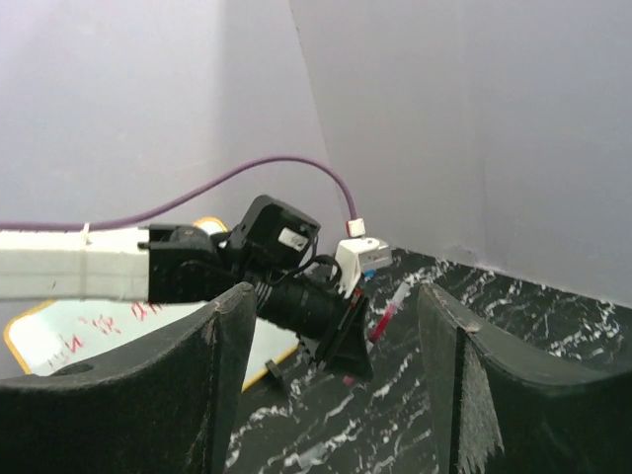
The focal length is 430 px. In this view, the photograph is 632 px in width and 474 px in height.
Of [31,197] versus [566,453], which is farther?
[31,197]

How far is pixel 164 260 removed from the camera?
1.271 feet

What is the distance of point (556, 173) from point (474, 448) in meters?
0.696

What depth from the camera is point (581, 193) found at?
0.641m

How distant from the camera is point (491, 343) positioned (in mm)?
86

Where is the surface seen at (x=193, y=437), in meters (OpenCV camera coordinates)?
(-0.026, 0.043, 0.093)

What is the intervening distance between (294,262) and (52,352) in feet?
1.387

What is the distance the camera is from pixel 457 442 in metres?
0.092

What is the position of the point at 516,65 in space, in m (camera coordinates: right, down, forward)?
(0.310, -0.265, 0.633)

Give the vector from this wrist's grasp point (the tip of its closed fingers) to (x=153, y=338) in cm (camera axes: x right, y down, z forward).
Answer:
(-4.2, 0.3, -5.1)

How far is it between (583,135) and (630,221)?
150mm

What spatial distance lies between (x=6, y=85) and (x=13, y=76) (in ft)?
0.051

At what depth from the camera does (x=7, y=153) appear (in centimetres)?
64.7

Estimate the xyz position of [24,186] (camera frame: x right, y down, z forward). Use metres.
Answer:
(-0.425, -0.074, 0.667)

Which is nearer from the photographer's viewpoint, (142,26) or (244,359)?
(244,359)

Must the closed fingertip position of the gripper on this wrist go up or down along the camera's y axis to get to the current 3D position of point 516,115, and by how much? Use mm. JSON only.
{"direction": "up", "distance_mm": 217}

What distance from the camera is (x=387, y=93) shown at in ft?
2.749

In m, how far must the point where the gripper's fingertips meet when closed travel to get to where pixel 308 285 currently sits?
0.310

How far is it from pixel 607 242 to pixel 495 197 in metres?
0.201

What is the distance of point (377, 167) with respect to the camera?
951mm

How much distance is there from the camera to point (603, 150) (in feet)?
1.933

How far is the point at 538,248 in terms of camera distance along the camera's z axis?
2.427 ft

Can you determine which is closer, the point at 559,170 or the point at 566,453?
the point at 566,453

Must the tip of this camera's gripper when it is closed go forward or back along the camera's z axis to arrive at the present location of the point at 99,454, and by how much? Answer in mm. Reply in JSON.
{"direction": "back", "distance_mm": 87}

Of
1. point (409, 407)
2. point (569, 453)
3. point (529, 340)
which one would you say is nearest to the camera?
point (569, 453)

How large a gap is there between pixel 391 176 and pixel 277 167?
0.250 metres

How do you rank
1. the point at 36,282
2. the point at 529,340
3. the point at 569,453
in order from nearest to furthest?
the point at 569,453 < the point at 36,282 < the point at 529,340
